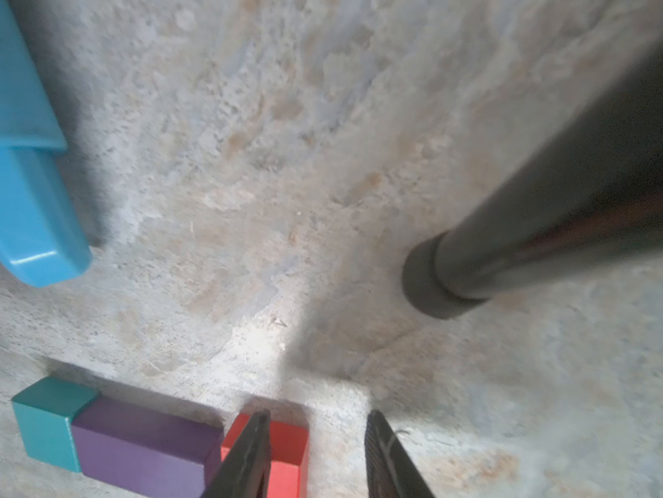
Q: How far should you strafe to line up with the purple block near (x=150, y=452)?
A: Roughly 6.6 centimeters left.
Q: Please give the three-axis offset from the jaws to the red block near (x=288, y=436).
A: Shift 1.2 centimeters left, 1.5 centimeters down and 0.4 centimeters forward.
Q: How far is the teal block near (x=47, y=405) from the end effector fingertips?
A: I estimate 11.6 centimeters.
Q: Figure out if the end effector must move up or down in its own image frame to point at the purple block near (x=150, y=452).
A: Down in the wrist-cam view.
Q: From this vantage point, how far off is the purple block near (x=150, y=452)?
A: I'd say 10.8 centimeters.
